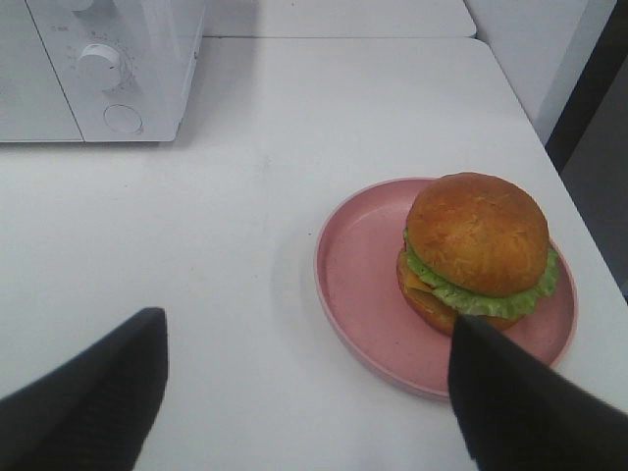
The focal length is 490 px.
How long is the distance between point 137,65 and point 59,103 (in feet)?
0.306

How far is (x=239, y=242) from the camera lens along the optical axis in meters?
0.448

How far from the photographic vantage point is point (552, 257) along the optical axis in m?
0.370

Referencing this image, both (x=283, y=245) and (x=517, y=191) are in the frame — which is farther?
(x=283, y=245)

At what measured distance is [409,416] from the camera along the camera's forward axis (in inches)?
13.62

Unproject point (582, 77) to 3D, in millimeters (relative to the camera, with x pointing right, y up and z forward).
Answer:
(287, 151, 531)

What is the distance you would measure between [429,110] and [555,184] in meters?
0.165

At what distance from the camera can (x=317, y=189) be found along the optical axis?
1.623 ft

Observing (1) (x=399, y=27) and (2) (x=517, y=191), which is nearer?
(2) (x=517, y=191)

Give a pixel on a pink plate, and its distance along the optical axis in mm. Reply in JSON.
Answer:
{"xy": [363, 284], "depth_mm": 416}

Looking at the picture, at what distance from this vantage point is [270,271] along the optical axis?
1.402ft

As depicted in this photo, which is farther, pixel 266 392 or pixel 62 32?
pixel 62 32

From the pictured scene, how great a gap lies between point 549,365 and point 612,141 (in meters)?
0.956

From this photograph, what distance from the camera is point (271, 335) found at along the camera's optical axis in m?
0.386

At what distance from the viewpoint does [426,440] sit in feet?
1.101

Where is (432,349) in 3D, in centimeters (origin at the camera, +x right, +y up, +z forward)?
(9.0, -10.1, 37.7)

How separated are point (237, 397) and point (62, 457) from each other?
0.302 meters

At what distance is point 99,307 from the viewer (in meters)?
0.401

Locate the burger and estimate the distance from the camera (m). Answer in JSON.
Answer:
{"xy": [477, 250], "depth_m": 0.335}
